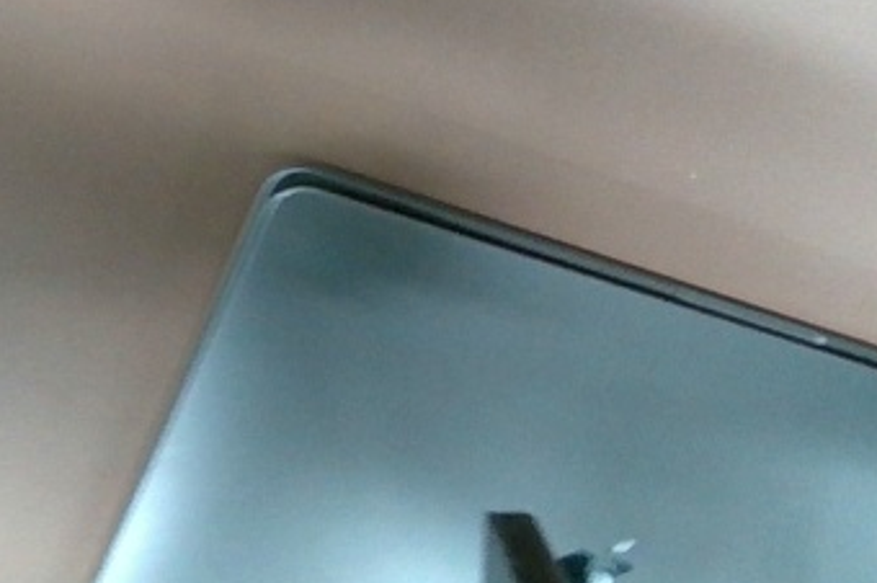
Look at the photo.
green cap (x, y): Green cap not found.
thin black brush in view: No.
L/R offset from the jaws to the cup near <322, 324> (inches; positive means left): Cup not found.
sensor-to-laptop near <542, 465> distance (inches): 12.6
